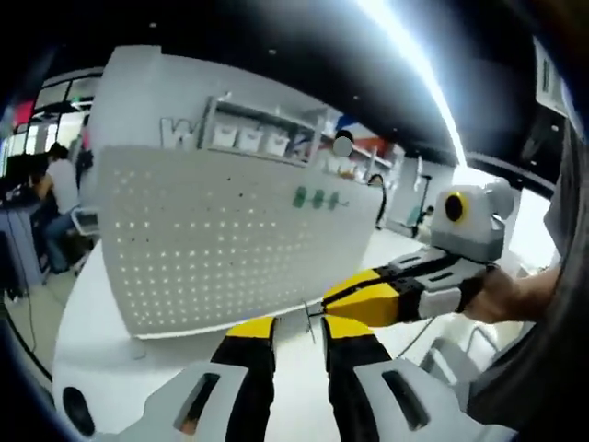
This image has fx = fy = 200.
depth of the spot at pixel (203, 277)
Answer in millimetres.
324 mm
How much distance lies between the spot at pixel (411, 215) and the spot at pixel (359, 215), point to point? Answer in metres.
1.897 m
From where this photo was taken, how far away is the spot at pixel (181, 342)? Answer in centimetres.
30.7 cm
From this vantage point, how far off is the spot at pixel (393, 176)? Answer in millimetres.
4468 mm
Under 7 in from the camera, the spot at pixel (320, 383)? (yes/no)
no
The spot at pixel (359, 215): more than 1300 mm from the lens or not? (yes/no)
no
